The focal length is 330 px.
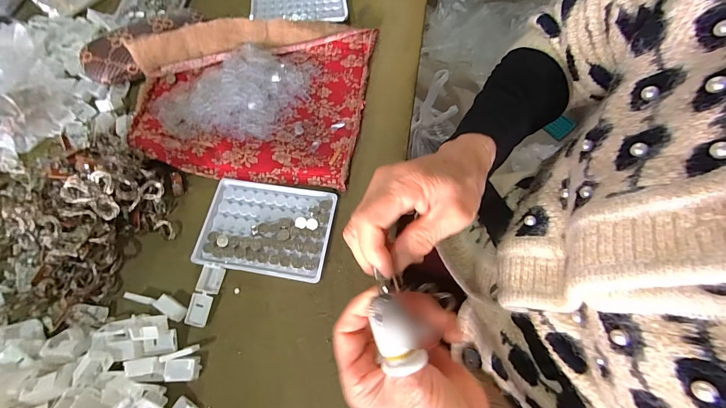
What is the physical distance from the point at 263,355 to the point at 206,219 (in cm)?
15.0

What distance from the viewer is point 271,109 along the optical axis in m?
0.392

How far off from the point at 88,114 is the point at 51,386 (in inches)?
11.99

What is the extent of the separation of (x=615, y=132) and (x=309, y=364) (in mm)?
287

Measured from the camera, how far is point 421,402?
0.195 meters

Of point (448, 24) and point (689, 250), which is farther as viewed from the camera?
point (448, 24)

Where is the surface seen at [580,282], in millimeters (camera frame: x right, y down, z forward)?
(120, 43, 184)

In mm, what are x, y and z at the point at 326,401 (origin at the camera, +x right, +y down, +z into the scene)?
(-31, 166, 278)

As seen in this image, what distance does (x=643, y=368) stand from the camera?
170 mm

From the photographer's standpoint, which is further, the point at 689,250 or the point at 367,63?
the point at 367,63

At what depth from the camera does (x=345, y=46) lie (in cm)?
42.9

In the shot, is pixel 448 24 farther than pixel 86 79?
Yes

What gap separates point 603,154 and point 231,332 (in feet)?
1.058

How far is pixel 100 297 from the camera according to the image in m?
0.312

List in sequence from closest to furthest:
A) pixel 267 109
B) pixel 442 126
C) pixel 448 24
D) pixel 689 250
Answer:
pixel 689 250 < pixel 267 109 < pixel 442 126 < pixel 448 24

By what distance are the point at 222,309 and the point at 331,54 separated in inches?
12.88

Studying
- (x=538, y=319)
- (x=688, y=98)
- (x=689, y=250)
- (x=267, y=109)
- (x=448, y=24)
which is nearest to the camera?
(x=689, y=250)

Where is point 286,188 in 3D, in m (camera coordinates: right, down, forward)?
(-0.082, -0.016, 0.353)

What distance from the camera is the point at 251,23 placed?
1.376 feet

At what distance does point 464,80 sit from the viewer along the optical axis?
1349mm

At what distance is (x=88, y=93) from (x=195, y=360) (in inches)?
14.31

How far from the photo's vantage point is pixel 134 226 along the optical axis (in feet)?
1.125

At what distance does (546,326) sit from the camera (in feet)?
0.803
